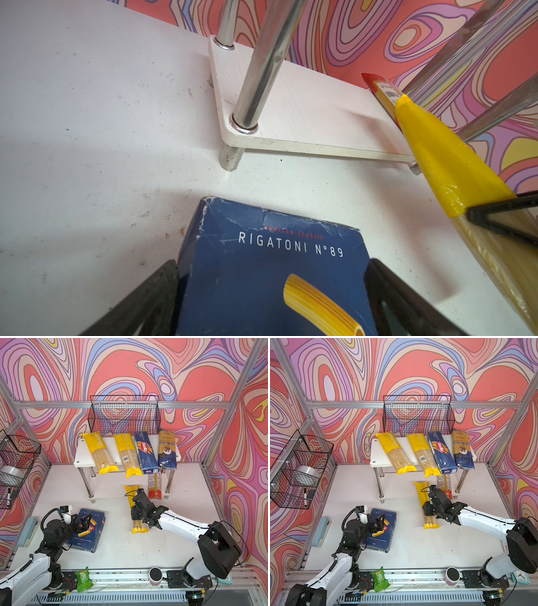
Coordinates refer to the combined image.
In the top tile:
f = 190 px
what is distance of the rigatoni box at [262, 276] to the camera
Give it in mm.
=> 114mm
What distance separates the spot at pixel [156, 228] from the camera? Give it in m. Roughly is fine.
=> 0.16m
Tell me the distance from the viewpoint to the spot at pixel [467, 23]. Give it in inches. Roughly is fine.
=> 15in
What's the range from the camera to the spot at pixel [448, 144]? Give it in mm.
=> 228mm
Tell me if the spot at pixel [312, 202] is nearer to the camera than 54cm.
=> Yes
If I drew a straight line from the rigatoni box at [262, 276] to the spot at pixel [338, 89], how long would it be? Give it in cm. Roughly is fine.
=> 35cm
